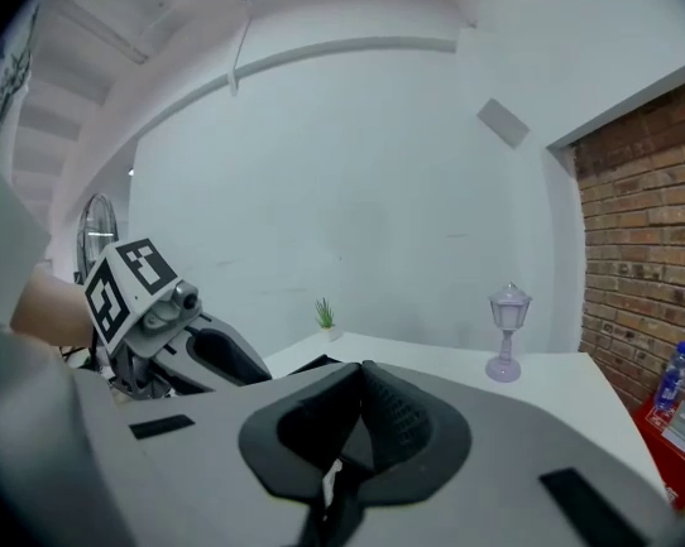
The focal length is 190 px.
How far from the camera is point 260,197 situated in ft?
2.986

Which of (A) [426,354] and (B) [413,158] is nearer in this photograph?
(A) [426,354]

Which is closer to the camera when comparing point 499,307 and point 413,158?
point 499,307

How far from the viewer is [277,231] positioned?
0.914 m

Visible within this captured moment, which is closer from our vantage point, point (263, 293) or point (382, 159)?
point (382, 159)

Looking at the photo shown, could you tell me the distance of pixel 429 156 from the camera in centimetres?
76.3

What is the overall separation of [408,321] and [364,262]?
1.149 ft

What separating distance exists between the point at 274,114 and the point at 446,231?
110.4 centimetres

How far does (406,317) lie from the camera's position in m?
0.857

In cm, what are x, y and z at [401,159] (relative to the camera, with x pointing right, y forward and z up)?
(26.7, 78.6, 53.2)

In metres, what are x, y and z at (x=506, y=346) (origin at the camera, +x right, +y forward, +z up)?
(0.342, 0.310, -0.159)

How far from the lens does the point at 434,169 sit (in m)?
0.768

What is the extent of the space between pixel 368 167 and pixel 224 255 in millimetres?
880

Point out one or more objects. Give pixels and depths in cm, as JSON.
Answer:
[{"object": "lamp", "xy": [508, 334], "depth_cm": 30.0}]

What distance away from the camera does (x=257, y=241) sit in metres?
0.937

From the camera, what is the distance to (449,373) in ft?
1.298

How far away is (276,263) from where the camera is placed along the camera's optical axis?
933 mm

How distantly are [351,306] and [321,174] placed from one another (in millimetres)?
641
